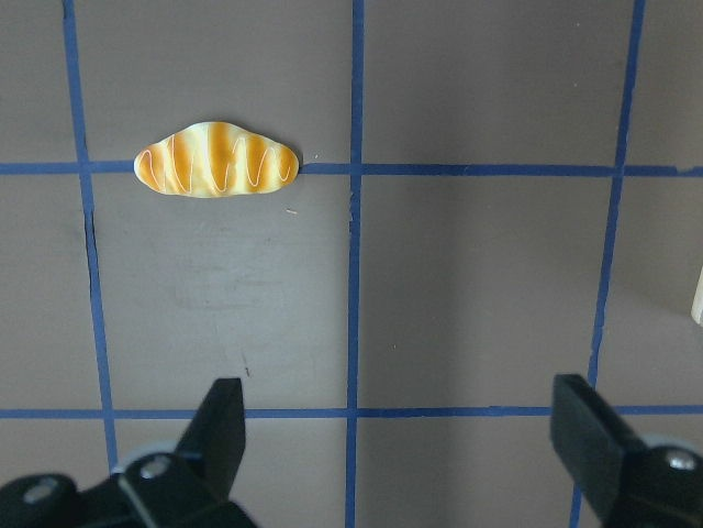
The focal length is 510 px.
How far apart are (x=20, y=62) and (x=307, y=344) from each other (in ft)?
1.139

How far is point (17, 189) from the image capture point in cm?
45.3

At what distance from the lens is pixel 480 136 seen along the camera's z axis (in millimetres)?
456

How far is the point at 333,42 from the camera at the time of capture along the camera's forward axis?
434 millimetres

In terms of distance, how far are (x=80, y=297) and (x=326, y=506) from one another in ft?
1.057

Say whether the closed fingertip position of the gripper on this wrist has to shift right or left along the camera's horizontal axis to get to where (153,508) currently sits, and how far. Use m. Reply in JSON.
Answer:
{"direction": "left", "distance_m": 0.046}

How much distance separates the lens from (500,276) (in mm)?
487

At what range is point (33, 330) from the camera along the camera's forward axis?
483 millimetres

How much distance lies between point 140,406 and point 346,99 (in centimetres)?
35.4

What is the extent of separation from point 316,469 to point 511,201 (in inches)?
12.95

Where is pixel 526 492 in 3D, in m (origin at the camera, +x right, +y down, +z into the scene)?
(0.175, 0.243, 0.542)

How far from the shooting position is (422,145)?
45.6cm

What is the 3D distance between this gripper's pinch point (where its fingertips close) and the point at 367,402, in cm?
36.7

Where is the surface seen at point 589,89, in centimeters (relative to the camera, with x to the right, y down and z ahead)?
(20.0, -15.1, 45.0)

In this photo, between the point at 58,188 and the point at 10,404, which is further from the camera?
the point at 10,404

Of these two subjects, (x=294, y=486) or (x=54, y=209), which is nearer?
(x=54, y=209)

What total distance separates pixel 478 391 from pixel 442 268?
13.2 centimetres

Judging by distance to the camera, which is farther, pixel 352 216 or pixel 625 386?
pixel 625 386

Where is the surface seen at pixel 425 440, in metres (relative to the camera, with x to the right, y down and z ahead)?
(0.066, 0.181, 0.524)

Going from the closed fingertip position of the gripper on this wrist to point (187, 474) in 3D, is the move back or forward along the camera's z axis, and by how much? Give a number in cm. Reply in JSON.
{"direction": "back", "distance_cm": 6.2}

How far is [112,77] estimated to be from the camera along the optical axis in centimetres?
43.5

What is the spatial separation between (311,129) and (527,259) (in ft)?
0.763

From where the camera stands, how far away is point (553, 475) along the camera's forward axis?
539mm

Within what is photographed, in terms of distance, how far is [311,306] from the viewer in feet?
1.599

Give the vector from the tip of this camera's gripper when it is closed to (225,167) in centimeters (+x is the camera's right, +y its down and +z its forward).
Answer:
(-12.2, -11.6, 26.3)
